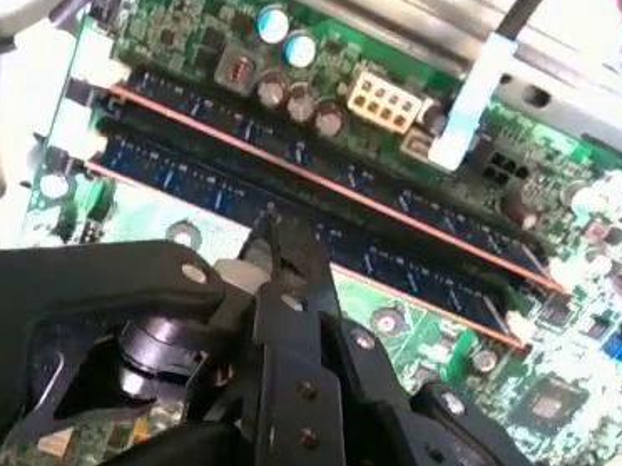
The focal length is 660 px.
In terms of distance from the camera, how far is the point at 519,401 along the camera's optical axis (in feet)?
0.805

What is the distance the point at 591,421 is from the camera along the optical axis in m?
0.250

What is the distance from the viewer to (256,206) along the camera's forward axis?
0.192 m

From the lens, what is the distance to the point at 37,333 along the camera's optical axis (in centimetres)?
7.9

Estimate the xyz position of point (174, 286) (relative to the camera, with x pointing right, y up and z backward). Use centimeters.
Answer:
(-2.2, -0.8, -10.3)

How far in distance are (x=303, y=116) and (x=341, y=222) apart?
0.040 meters

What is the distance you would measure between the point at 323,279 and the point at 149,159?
7.3cm

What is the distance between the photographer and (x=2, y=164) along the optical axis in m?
0.209

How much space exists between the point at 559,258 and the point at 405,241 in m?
0.053

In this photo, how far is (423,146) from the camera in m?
0.193

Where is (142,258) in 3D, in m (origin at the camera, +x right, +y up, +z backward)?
(-0.027, -0.004, -0.105)

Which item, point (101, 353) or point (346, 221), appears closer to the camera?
point (101, 353)

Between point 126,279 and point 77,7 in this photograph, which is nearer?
point 126,279

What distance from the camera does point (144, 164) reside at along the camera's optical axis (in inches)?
7.16

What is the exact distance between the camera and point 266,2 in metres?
0.185

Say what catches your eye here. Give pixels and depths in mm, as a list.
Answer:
- motherboard [535, 217]: 203 mm

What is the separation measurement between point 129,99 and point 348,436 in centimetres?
11.7

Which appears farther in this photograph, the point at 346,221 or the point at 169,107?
the point at 346,221
